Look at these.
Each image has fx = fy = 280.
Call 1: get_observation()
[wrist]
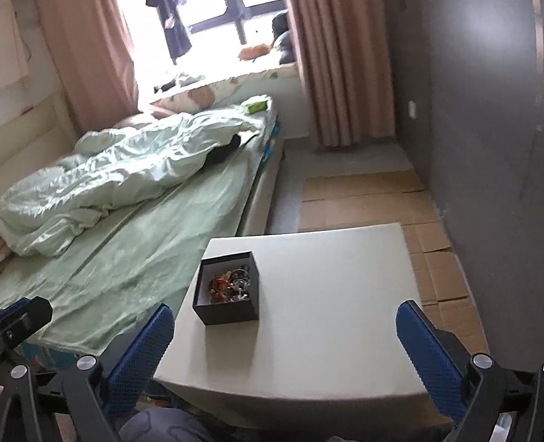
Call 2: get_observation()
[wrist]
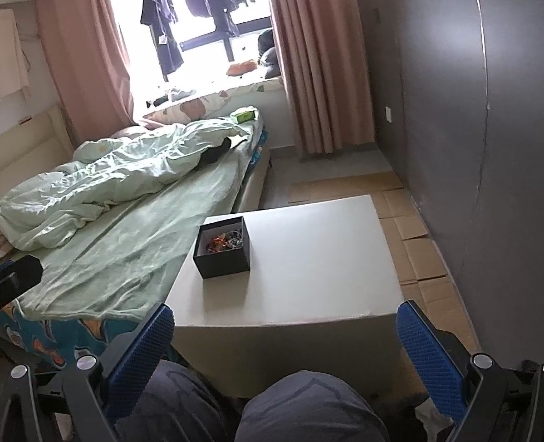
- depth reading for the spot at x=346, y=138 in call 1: 180.9 cm
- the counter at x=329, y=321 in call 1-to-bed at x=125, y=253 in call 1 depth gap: 28.7 cm
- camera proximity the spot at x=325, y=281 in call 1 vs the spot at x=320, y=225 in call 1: The spot at x=325, y=281 in call 1
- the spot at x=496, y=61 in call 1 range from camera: 45.8 cm
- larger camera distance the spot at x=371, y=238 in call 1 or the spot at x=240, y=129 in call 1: The spot at x=240, y=129 in call 1
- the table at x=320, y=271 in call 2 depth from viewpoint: 49.9 cm
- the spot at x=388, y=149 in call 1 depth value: 179.0 cm
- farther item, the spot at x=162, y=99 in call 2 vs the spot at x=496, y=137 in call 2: The spot at x=162, y=99 in call 2
